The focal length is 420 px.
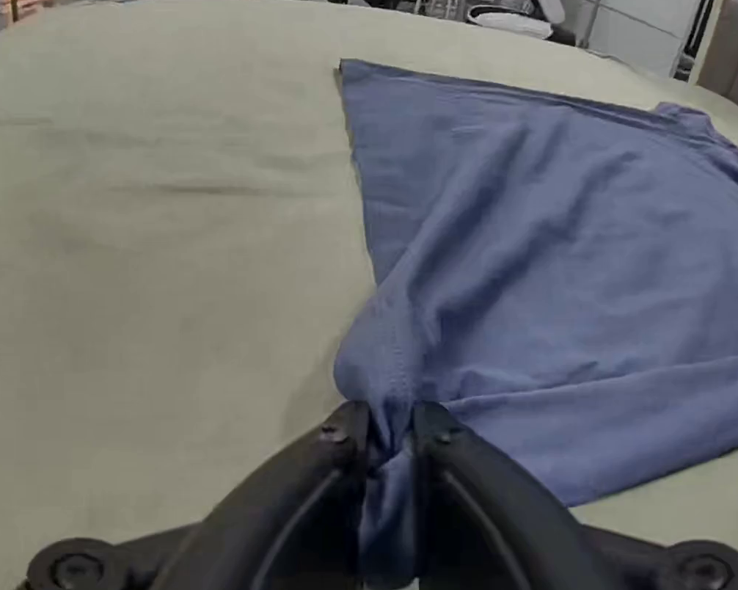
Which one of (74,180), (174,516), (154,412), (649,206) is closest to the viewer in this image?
(174,516)

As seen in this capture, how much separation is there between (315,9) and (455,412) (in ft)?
2.896

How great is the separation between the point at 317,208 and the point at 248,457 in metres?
0.142

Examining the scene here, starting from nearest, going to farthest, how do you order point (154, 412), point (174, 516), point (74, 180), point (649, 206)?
point (174, 516) < point (154, 412) < point (74, 180) < point (649, 206)

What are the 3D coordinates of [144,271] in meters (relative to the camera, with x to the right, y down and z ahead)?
(-0.106, -0.008, 0.179)

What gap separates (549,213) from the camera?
23.8 centimetres

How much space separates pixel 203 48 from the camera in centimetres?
44.1

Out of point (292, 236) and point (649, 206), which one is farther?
point (649, 206)

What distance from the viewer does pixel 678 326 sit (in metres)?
0.173

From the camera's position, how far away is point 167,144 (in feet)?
0.856

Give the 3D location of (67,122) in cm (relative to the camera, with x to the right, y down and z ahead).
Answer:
(-26.0, -13.4, 27.4)

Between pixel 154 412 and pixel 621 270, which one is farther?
pixel 621 270

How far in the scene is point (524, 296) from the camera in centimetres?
18.2

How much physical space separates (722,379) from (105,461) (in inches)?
10.07

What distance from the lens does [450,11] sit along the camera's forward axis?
9.272 ft

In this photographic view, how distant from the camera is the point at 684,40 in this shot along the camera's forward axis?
6.073 ft

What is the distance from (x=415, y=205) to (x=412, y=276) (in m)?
0.068

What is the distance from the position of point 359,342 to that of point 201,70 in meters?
0.392

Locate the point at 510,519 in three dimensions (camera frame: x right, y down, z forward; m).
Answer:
(0.026, 0.044, 0.071)

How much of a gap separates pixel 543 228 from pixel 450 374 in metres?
0.127

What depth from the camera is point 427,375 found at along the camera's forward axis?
5.67 inches

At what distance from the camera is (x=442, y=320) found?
161 mm

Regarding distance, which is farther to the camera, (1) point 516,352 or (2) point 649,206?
(2) point 649,206
